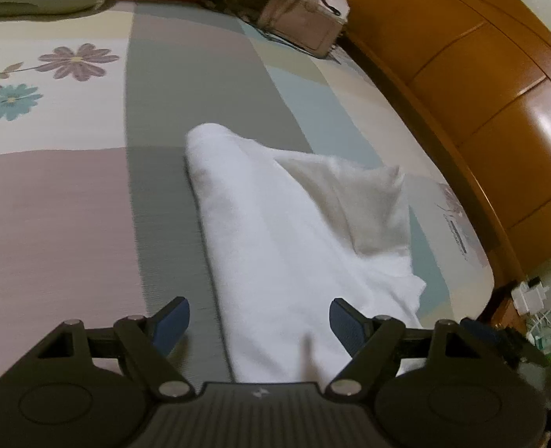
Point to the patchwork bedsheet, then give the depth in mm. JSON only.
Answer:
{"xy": [48, 212], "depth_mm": 164}

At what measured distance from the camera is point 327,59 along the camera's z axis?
688mm

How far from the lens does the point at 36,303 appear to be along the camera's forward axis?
13.1 cm

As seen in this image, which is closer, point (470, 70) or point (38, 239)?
point (38, 239)

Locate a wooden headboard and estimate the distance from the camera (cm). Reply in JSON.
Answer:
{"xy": [479, 87], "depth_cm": 57.8}

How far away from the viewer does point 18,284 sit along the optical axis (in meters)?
0.129

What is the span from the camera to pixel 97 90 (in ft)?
0.805

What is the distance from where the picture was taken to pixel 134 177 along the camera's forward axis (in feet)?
0.718

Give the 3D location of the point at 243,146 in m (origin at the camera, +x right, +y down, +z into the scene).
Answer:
(-0.029, -0.071, 0.256)

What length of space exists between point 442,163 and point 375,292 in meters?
0.594

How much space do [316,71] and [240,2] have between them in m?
0.292

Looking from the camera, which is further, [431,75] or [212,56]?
[431,75]

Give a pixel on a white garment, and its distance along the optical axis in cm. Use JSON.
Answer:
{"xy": [279, 244], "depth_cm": 22.7}

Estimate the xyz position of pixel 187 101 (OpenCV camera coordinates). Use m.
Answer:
(-0.101, -0.143, 0.304)

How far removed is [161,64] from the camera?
32.1 centimetres

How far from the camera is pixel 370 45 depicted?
82.5 centimetres

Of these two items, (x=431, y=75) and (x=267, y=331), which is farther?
(x=431, y=75)

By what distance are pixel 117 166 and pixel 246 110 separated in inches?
7.57

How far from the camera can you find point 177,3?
46.5 cm

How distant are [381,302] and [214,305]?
0.145 metres
